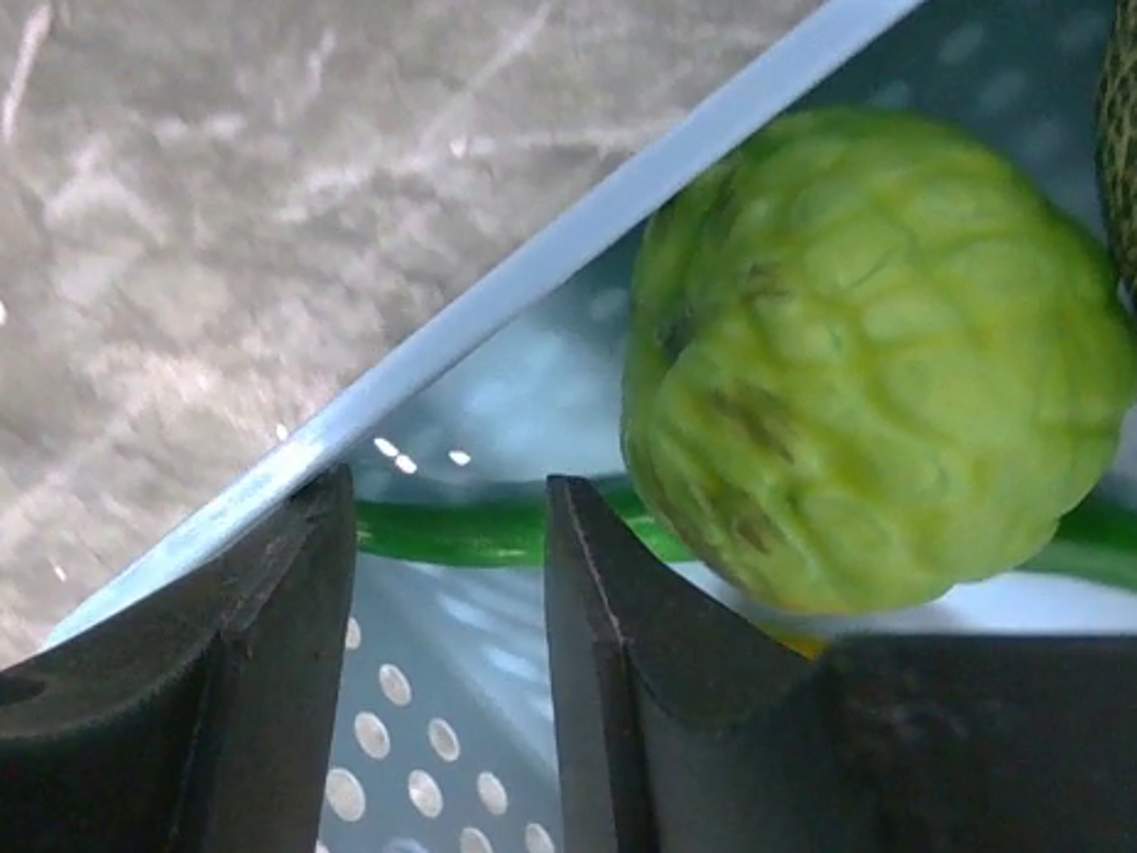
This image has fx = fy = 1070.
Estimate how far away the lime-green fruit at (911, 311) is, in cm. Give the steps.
Physical span: about 6.4 cm
Endpoints: (696, 550), (1028, 183)
Span in pixels = sqrt((1028 - 696)^2 + (550 - 183)^2) = 495 px
Depth = focal length * physical span / span in pixels = 1070 * 6.4 / 495 = 13.8 cm
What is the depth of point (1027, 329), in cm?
12.9
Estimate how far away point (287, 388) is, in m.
0.217
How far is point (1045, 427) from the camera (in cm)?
12.9
